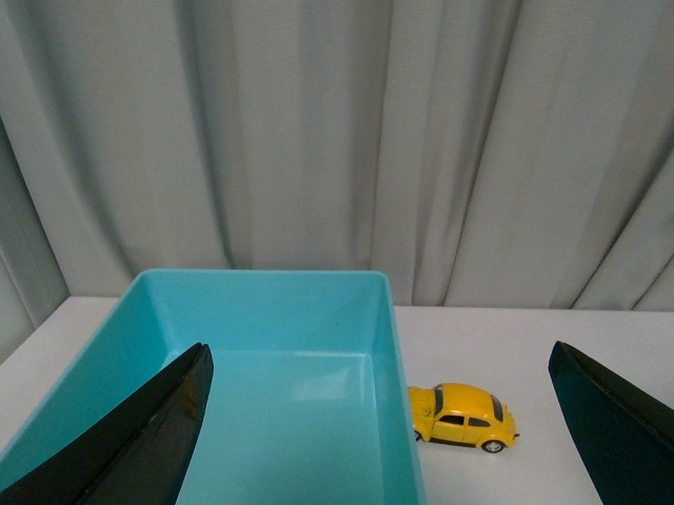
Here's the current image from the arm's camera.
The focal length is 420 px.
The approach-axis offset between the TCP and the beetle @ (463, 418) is 0.154 m.
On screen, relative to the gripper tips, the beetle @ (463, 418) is lower.
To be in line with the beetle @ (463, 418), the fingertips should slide 0.096 m to the right.
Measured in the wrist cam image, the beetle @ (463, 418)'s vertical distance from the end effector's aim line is 0.216 m down.
